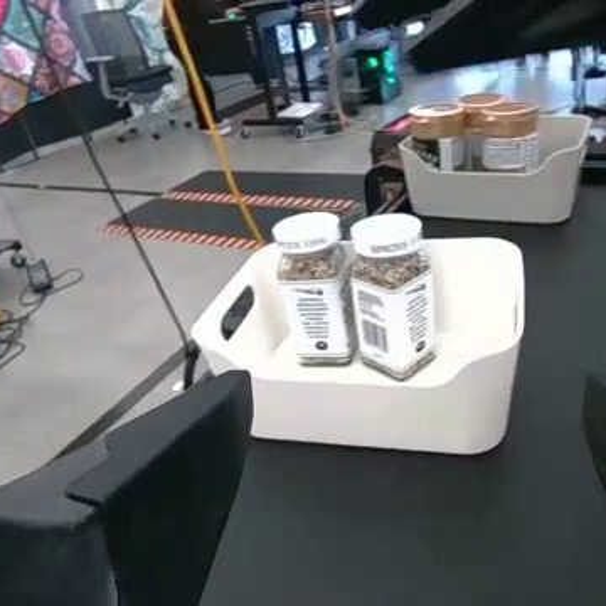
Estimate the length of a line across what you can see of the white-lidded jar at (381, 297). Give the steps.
Real size ≈ 5.2 cm
Edge pixels: (354, 300), (433, 294)
Apparent size = √((433 − 354)² + (300 − 294)²) = 79 px
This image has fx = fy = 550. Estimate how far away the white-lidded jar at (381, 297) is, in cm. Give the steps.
Depth = focal length × real size / apparent size = 550 × 5.2 / 79 = 36.2 cm
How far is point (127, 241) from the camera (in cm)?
293.0
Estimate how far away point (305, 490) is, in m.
0.322
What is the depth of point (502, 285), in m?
0.357
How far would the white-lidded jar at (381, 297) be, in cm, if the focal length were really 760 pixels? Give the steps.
Depth = focal length × real size / apparent size = 760 × 5.2 / 79 = 50.0 cm
